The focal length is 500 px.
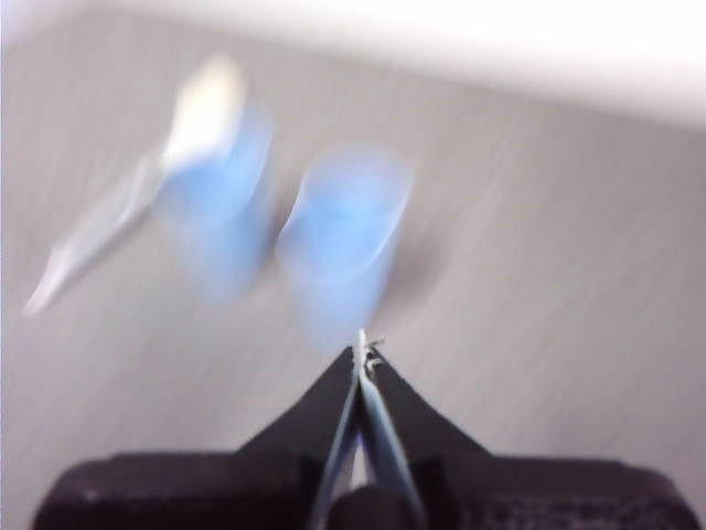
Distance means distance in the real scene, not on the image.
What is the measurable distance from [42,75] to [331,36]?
1.443 feet

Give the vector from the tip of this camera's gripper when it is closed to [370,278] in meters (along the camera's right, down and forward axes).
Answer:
(0.007, -0.014, 0.250)

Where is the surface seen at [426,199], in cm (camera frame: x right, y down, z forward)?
(7.3, -7.2, 55.9)

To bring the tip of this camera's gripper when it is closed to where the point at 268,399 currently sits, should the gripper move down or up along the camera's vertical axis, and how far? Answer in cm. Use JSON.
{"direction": "down", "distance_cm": 8.2}

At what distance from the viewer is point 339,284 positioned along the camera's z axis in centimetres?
37.9

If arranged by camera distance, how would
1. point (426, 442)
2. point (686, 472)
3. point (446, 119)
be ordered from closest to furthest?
point (426, 442) → point (686, 472) → point (446, 119)

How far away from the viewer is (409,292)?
0.47 metres

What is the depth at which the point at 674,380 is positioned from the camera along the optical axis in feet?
1.32

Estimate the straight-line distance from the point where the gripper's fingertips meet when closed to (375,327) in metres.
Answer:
0.31

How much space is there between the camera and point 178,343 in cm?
43.0

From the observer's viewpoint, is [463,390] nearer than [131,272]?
Yes

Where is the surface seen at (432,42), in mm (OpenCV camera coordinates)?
(110, -343, 776)

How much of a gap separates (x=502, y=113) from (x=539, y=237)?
0.24 meters

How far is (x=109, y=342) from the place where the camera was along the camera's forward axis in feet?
1.41

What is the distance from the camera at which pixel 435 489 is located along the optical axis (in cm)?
6.2

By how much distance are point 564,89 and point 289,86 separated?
1.284 ft

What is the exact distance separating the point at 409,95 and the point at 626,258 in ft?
1.21

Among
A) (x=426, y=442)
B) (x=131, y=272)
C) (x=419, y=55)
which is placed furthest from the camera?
(x=419, y=55)

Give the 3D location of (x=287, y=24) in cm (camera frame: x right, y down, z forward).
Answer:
(-12.6, -40.2, 84.3)

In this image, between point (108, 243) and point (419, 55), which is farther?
point (419, 55)

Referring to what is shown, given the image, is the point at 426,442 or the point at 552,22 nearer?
the point at 426,442

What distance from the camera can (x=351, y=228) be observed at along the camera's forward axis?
42.9cm

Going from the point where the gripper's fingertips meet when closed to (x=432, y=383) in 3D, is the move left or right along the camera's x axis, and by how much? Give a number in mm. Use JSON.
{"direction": "right", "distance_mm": 58}

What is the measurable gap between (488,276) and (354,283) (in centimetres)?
16.3

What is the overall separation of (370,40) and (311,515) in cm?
83.8

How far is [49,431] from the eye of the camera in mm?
377

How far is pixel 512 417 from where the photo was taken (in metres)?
0.38
